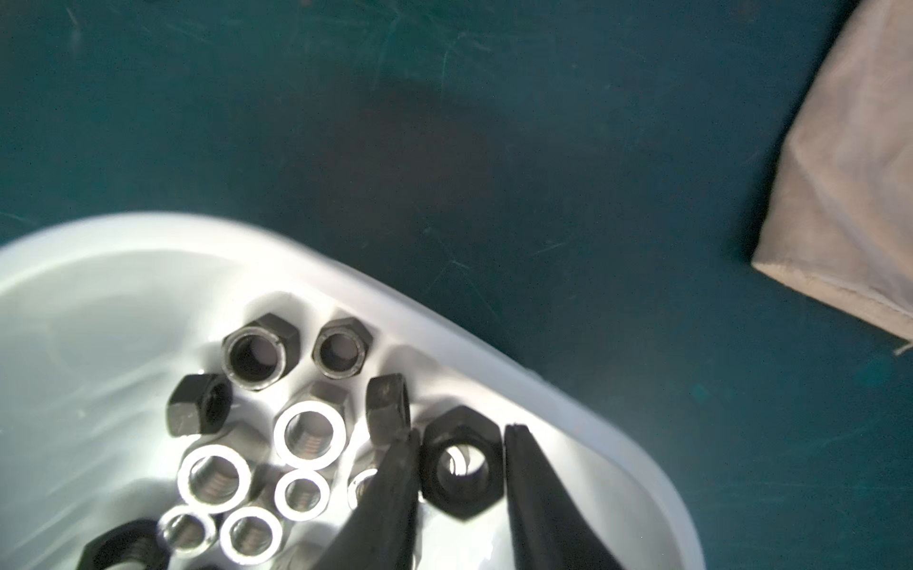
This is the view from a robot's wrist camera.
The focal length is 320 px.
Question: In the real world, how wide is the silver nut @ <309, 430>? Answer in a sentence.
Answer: The real-world width of the silver nut @ <309, 430> is close to 1.0 in.

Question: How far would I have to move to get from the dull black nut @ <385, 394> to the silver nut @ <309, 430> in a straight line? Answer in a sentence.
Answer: The 3D distance between the dull black nut @ <385, 394> and the silver nut @ <309, 430> comes to 1.4 in.

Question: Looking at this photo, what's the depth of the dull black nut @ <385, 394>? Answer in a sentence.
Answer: The camera is separated from the dull black nut @ <385, 394> by 4.2 in.

